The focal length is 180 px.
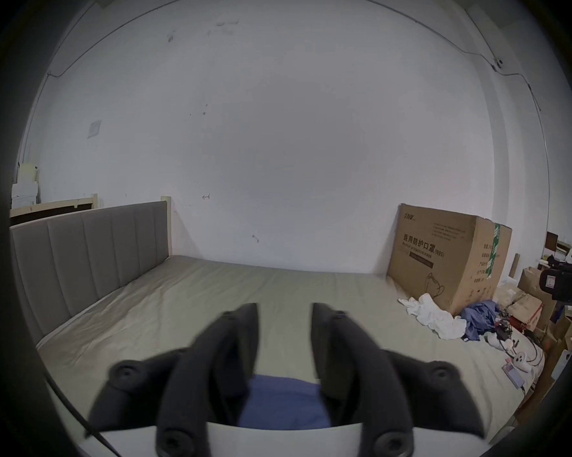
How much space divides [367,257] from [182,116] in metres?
1.576

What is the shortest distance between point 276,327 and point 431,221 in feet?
2.985

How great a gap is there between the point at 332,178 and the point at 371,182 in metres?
0.261

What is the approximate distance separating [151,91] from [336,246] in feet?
5.974

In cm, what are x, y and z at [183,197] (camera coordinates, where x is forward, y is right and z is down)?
(104.8, -65.9, -20.0)

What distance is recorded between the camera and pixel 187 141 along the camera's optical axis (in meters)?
0.981

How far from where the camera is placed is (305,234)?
3.612 feet

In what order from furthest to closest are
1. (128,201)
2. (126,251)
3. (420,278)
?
(128,201), (420,278), (126,251)

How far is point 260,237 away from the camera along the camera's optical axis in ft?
3.615

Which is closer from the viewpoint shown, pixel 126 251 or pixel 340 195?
pixel 126 251

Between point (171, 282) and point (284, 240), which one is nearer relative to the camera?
point (171, 282)

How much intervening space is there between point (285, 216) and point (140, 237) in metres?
0.826

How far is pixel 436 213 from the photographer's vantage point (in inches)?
28.92

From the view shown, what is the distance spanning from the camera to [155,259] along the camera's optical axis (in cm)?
88.6

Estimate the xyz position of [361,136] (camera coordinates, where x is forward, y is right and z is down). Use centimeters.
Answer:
(99.2, 47.5, -58.2)

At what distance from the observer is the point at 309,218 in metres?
1.084

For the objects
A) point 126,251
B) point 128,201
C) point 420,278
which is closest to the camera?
point 126,251

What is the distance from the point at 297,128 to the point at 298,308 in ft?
3.187

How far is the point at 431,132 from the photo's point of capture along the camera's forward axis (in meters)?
0.966

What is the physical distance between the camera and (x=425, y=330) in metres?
0.525

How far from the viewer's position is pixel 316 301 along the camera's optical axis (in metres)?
0.765

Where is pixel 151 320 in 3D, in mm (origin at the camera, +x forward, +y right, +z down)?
(463, -461, 320)
